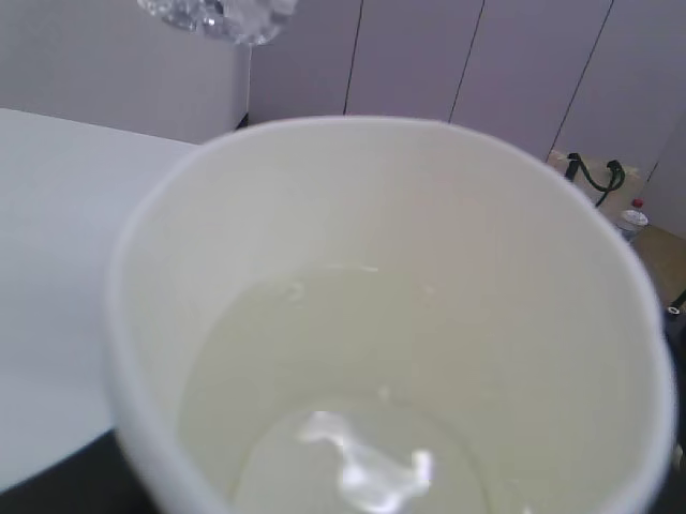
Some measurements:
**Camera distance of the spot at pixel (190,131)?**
Around 1.24 m

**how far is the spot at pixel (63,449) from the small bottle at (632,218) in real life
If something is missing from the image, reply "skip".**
Around 2.06 m

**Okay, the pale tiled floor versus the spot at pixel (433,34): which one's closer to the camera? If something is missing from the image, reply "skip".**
skip

